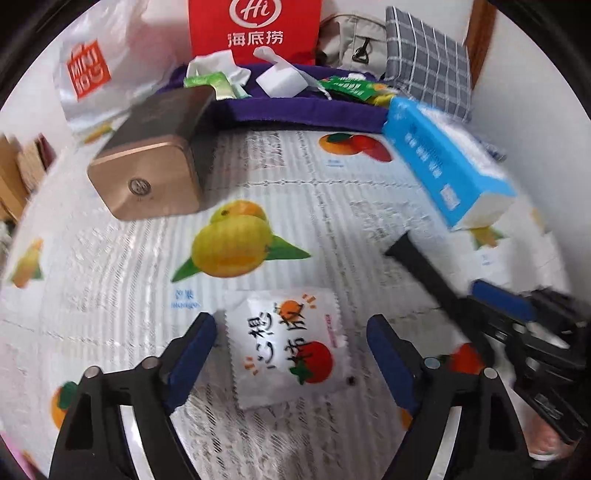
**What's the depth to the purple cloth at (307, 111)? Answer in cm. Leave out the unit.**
20.2

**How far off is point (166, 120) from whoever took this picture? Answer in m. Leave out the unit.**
0.117

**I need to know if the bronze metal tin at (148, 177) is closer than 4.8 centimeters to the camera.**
No

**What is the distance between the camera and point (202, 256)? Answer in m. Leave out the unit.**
0.138

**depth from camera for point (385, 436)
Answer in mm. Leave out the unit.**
89

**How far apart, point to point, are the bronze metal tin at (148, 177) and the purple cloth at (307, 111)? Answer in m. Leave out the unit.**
0.170

